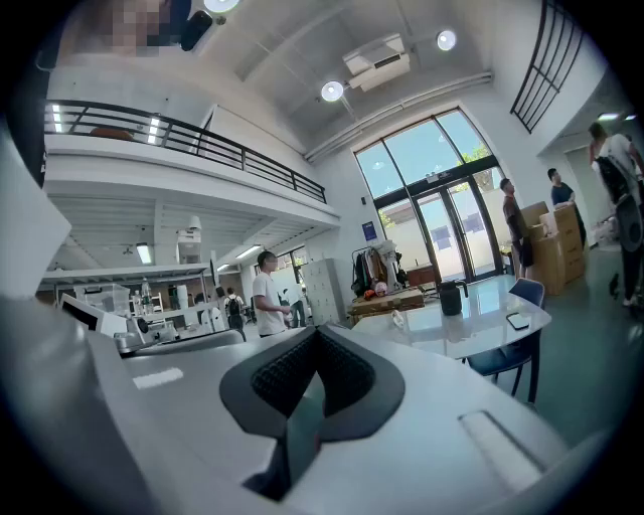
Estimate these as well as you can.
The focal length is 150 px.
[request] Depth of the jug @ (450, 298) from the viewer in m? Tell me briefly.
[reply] Its depth is about 0.7 m.
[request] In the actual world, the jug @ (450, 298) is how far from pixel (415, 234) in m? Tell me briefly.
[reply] About 3.0 m apart.
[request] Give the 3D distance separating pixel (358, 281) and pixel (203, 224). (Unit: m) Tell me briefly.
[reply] Roughly 3.4 m in a straight line.
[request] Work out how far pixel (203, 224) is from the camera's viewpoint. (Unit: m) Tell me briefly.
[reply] 2.4 m.
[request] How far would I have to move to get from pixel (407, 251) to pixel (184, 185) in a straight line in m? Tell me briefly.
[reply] Around 4.1 m.
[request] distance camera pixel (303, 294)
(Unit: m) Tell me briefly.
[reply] I'd estimate 4.3 m.
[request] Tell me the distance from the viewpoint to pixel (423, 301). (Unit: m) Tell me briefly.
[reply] About 2.0 m.
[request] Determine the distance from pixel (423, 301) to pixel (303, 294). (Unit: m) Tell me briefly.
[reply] 3.1 m
